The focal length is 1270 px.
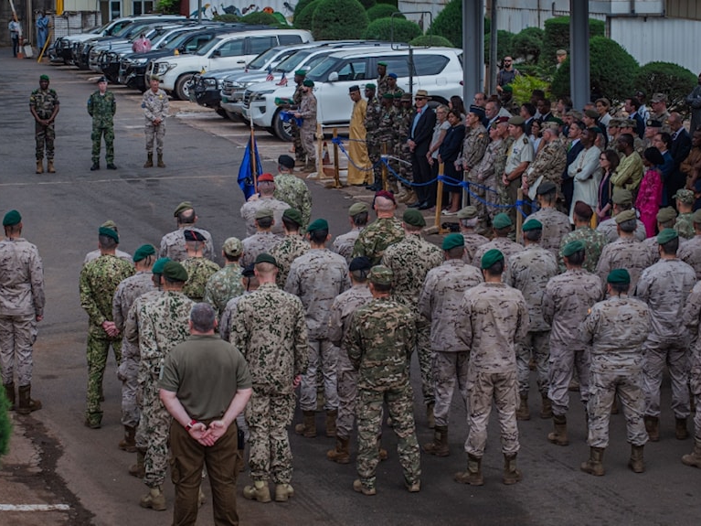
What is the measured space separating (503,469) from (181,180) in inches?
572

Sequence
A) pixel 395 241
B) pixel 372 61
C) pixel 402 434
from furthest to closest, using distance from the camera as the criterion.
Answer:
pixel 372 61, pixel 395 241, pixel 402 434

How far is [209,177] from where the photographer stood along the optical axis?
79.1 feet

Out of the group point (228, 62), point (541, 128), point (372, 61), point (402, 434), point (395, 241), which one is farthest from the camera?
point (228, 62)

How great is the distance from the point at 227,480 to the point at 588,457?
3.47 m

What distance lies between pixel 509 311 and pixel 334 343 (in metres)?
1.47

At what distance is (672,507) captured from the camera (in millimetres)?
9598

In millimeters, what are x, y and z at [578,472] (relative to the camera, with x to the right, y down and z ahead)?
(1866, 1717, 10357)

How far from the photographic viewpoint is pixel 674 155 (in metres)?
16.4

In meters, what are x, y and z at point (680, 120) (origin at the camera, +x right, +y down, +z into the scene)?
(4.33, -1.87, 16.56)

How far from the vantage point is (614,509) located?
377 inches

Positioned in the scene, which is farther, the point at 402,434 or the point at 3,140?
the point at 3,140

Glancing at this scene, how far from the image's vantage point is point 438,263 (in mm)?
11529

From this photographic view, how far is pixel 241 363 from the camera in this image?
28.5 feet

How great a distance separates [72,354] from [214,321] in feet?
18.6

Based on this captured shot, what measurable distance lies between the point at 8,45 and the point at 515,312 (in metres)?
54.8

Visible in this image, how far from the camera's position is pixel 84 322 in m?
15.2

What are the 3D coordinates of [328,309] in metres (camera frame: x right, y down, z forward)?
(-0.20, 0.42, 11.32)

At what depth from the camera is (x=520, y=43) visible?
107ft

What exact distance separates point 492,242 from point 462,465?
2.65 meters

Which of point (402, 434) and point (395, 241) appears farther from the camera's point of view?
point (395, 241)

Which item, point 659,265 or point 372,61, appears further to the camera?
point 372,61

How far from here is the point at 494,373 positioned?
10.1 m
